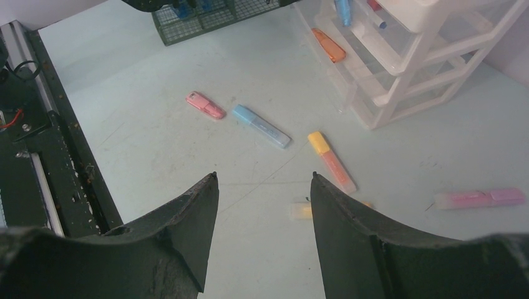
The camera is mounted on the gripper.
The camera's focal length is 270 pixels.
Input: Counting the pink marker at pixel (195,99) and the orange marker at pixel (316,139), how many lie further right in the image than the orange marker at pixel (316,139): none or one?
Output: none
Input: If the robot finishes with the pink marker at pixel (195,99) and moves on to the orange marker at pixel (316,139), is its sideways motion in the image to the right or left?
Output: right
